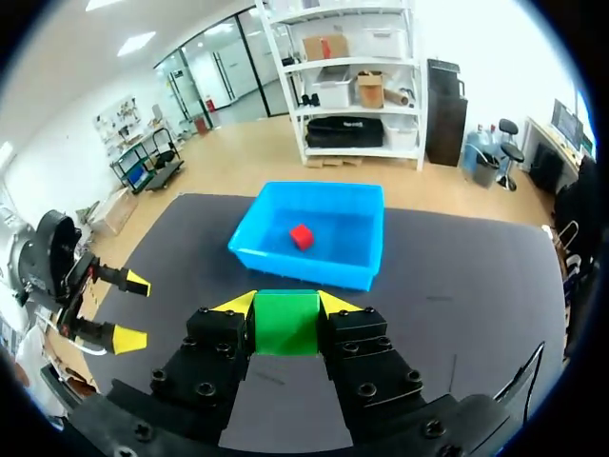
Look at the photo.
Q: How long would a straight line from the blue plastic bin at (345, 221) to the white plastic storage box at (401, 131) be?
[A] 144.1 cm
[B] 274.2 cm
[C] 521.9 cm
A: [A] 144.1 cm
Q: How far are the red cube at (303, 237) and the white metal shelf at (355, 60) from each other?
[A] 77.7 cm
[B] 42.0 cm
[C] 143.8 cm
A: [C] 143.8 cm
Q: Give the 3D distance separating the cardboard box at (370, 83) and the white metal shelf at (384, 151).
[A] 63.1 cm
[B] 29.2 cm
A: [A] 63.1 cm
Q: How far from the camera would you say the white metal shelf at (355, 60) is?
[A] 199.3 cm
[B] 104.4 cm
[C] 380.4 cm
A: [B] 104.4 cm
